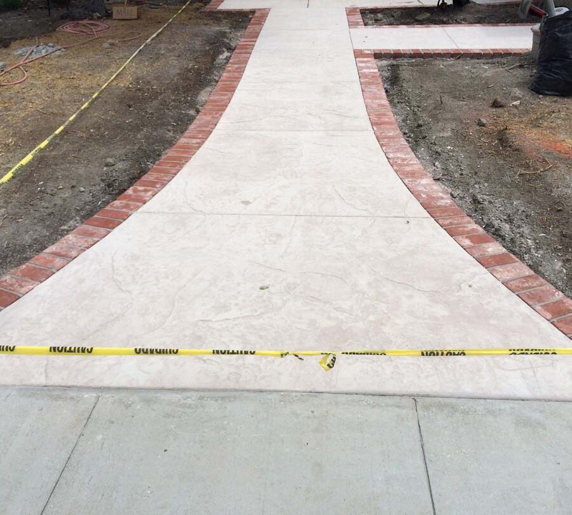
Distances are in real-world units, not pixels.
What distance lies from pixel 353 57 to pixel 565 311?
17.4ft

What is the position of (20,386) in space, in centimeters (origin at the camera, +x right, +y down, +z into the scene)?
(-141, 69, 239)

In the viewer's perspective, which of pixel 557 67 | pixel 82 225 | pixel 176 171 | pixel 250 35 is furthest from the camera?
pixel 250 35

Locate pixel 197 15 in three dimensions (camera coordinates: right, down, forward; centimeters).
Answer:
(-179, -487, 908)

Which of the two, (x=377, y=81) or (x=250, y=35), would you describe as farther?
(x=250, y=35)

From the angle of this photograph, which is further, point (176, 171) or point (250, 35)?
point (250, 35)

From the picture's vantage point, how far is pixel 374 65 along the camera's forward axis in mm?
6523

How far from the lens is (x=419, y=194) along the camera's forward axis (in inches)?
152

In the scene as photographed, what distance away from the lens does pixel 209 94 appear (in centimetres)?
590

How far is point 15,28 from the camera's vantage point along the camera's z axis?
8.68 metres

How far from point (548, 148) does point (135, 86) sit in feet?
16.5

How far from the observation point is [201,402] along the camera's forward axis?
2.29 m

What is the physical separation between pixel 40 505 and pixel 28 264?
1.84 metres

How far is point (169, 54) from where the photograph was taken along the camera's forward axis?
7.07 m

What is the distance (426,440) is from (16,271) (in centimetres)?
286

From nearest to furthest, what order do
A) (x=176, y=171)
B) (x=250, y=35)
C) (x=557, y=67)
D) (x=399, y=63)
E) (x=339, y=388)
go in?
1. (x=339, y=388)
2. (x=176, y=171)
3. (x=557, y=67)
4. (x=399, y=63)
5. (x=250, y=35)

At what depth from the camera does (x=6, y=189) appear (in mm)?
4062

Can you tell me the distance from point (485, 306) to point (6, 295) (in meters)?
3.08

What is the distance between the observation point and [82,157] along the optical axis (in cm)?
452

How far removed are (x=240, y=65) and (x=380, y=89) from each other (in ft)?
6.99

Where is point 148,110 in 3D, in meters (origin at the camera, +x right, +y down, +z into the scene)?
(-1.66, -1.77, 5.43)

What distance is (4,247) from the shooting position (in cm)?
342

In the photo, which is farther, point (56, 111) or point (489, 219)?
point (56, 111)
